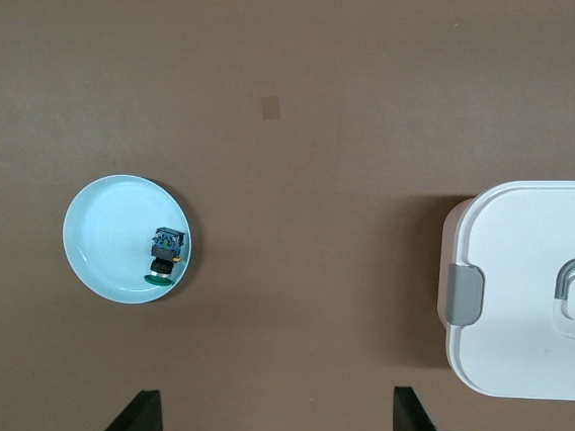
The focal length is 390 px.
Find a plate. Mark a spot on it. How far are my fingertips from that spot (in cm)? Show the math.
Where the fingertips would meet: pixel (280, 395), depth ≈ 16.4 cm
Plate: pixel (113, 218), depth ≈ 56.6 cm
Forward = object depth - fingertip depth = 56.6 - 16.4 = 40.2 cm
Right of the fingertips ≈ -26.6 cm
Down from the fingertips ≈ -10.5 cm
Straight-line distance = √(forward² + right² + down²) = √(40.2² + (-26.6)² + (-10.5)²) = 49.3 cm
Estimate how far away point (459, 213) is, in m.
0.43
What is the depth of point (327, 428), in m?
0.61
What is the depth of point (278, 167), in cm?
54.7
